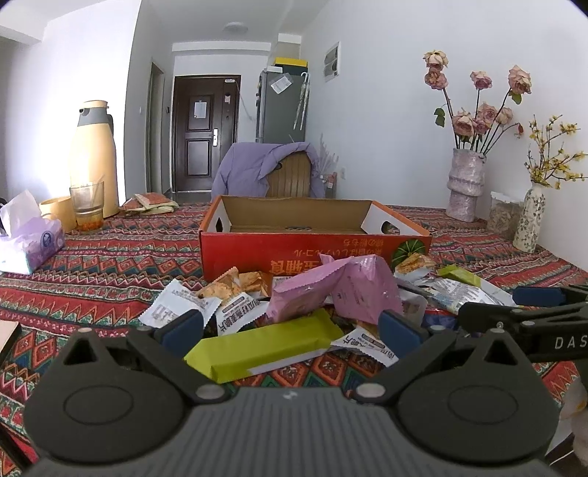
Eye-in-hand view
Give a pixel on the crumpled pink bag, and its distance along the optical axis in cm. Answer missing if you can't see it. [338, 290], 25.4 cm
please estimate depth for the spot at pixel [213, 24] 285.7 cm.
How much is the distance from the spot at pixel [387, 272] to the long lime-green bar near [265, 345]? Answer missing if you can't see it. 11.9 cm.
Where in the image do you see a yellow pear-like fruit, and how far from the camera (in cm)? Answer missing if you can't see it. missing
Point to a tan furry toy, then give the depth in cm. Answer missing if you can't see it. missing
